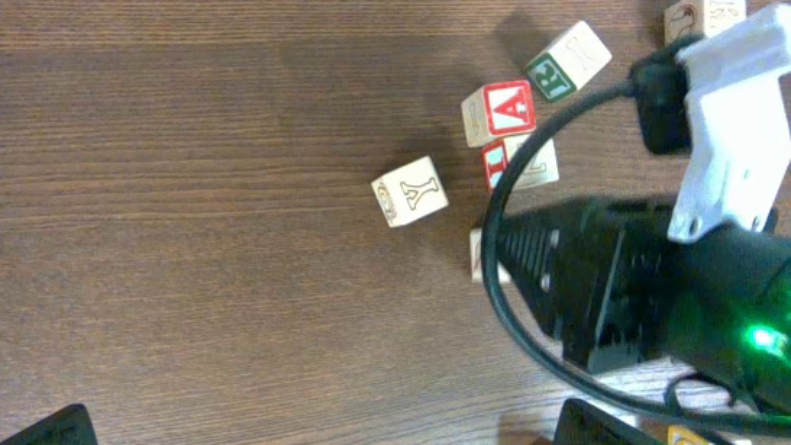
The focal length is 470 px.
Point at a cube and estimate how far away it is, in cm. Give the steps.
Location: (564, 67)
Edges: (551, 42), (585, 84)
Size in pixels = sqrt((585 - 551)^2 + (84 - 42)^2) = 54 px
True size: about 3.2 cm
Depth = focal length * true size / size in pixels = 470 * 3.2 / 54 = 27.9 cm
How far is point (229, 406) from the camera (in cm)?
28.5
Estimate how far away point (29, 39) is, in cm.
27.0
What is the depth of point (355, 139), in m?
0.29
